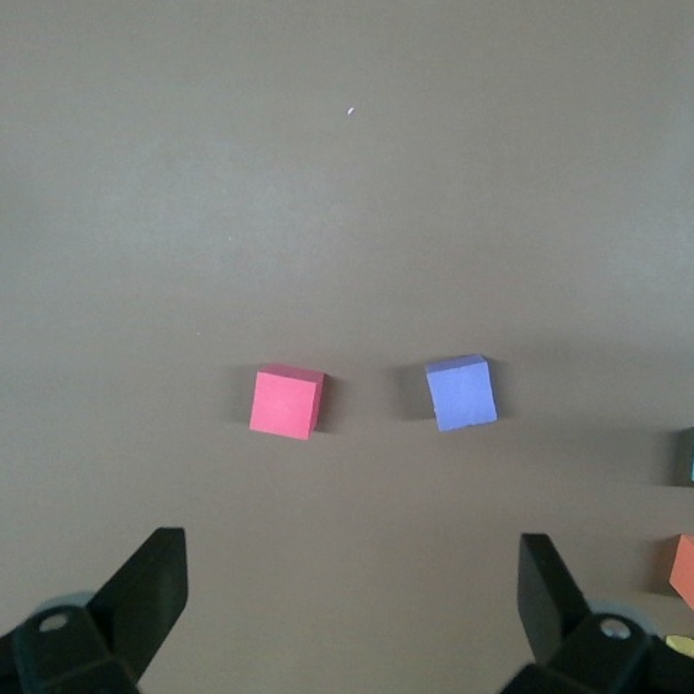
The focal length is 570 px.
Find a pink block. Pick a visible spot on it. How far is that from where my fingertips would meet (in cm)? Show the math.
Where the fingertips would meet: pixel (353, 564), depth: about 16.4 cm
Pink block: pixel (285, 409), depth: about 55.8 cm
Forward = object depth - fingertip depth = 55.8 - 16.4 = 39.4 cm
Right of the fingertips: about -9.1 cm
Down from the fingertips: about -0.3 cm
Distance = sqrt(forward^2 + right^2 + down^2) = sqrt(39.4^2 + (-9.1)^2 + (-0.3)^2) = 40.4 cm
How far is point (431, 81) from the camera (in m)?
0.568
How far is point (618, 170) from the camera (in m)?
0.573
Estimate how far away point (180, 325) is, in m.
0.609
